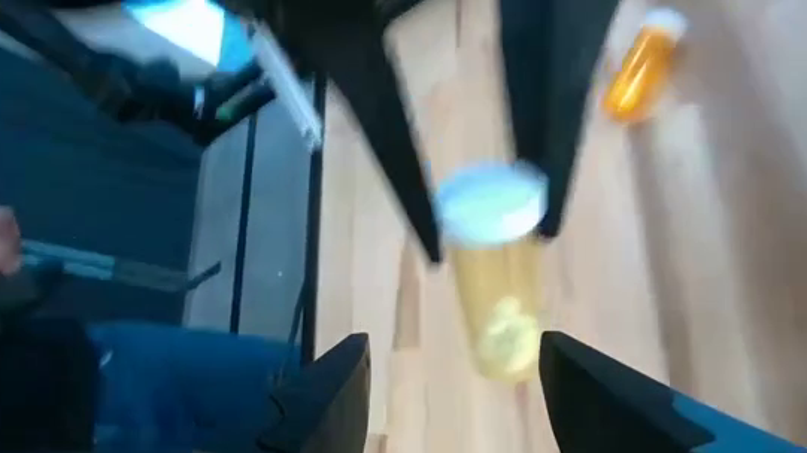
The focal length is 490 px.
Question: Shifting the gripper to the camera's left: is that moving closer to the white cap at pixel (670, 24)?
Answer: No.

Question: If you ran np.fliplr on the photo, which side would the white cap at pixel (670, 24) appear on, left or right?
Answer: Left.

